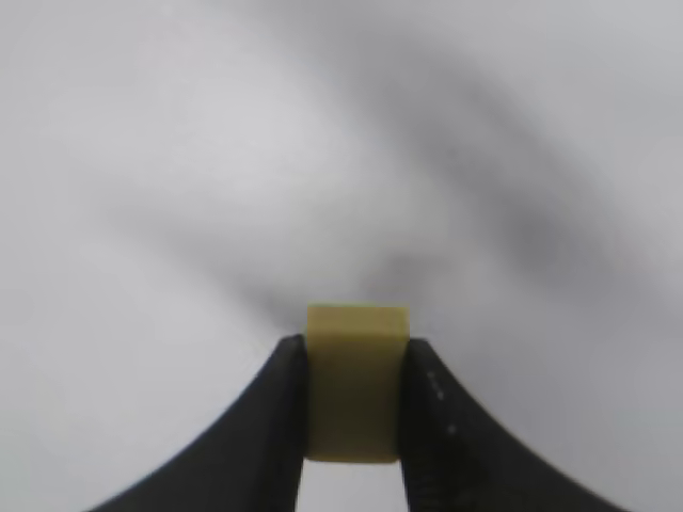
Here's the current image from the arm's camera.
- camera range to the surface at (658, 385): 0.158 m
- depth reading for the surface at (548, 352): 0.157 m
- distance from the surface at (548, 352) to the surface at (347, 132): 0.088 m
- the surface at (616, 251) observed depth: 0.147 m
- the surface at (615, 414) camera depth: 0.161 m
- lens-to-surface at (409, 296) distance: 0.153 m
